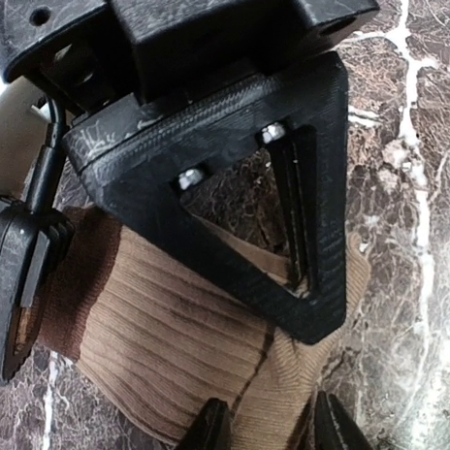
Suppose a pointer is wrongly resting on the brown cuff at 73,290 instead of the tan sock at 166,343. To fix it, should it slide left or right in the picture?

Right

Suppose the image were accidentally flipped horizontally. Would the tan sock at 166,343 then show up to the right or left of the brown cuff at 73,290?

Left

